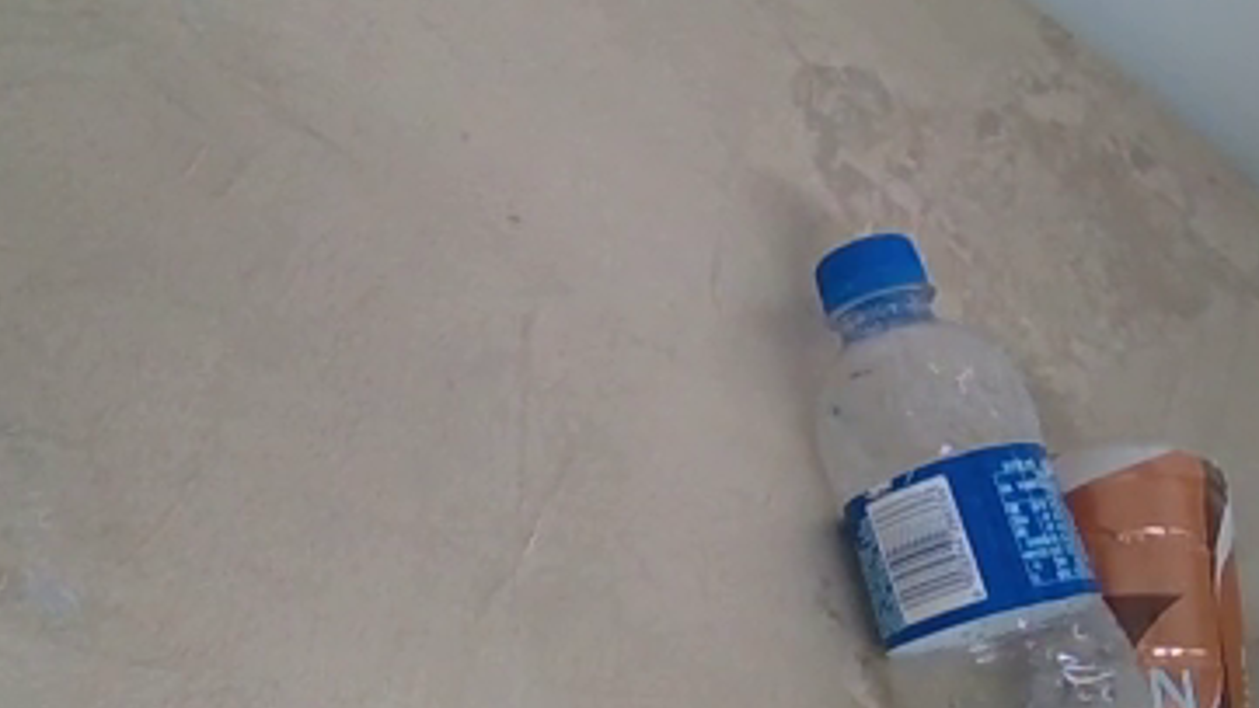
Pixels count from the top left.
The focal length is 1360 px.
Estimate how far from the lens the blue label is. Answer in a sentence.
It's roughly 34.3 centimeters from the lens.
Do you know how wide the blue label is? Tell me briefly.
Maybe 5.3 centimeters.
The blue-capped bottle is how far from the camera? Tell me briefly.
Looks like 33.5 centimeters.
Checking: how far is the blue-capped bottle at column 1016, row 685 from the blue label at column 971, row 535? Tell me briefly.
3.8 centimeters
